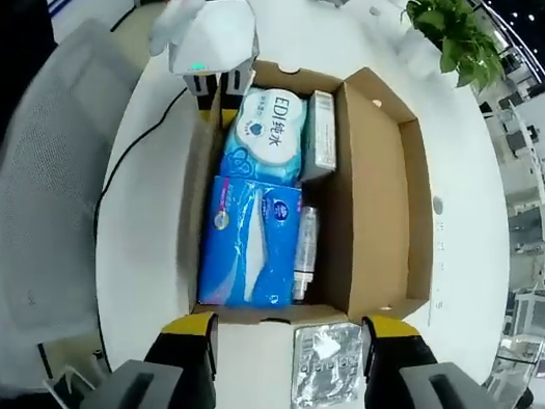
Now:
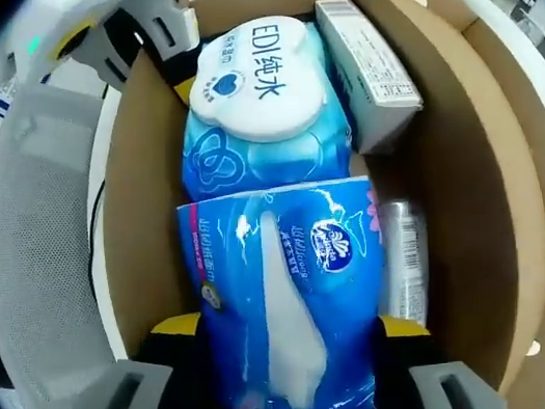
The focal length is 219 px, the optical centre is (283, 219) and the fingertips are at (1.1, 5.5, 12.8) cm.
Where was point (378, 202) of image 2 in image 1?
[302, 204]
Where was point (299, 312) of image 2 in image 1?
[260, 232]
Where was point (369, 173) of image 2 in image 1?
[302, 189]
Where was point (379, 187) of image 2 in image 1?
[304, 198]
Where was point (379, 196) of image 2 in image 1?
[303, 201]
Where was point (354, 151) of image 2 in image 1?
[298, 179]
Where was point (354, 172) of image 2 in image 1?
[296, 186]
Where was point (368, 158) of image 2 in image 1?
[303, 183]
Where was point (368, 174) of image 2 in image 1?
[301, 189]
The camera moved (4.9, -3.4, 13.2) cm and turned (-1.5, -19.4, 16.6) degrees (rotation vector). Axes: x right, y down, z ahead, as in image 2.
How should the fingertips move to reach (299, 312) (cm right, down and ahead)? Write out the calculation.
In image 1: (260, 232)
Lens distortion: small
Corrected for the turn = (260, 232) rotated by (1.5, 19.4, -16.6) degrees = (338, 222)
Shift in y = 222 - 312 = -90 px
Pixels from centre = 222 - 219 = 3 px
Depth = (focal length · move down - pixels from centre · move ahead) / shift = (219 · (-3.4) - 3 · 13.2) / (-90) = (-744.6 - 39.6) / (-90) = -784.2 / (-90) = 8.7 cm
Right of the camera ≈ 0.7 cm
Down from the camera ≈ 3.9 cm
From the fingertips = (right, down, depth) - fingertips = (0.7, 3.9, 8.7) - (1.1, 5.5, 12.8) = (-0.4, -1.6, -4.1) cm
If I closed now, would that point be between the fingertips? maybe
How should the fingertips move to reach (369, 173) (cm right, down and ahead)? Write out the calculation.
In image 1: (302, 189)
Lens distortion: small
Corrected for the turn = (302, 189) rotated by (1.5, 19.4, -16.6) degrees = (370, 164)
Shift in y = 164 - 173 = -9 px, too small to triangulate
Estimated depth ≈ 13.8 cm
Right of the camera ≈ 5.8 cm
Down from the camera ≈ -3.1 cm
From the fingertips = (right, down, depth) - fingertips = (5.8, -3.1, 13.8) - (1.1, 5.5, 12.8) = (4.7, -8.6, 1.0) cm
If I closed now, would that point be between the fingertips? no
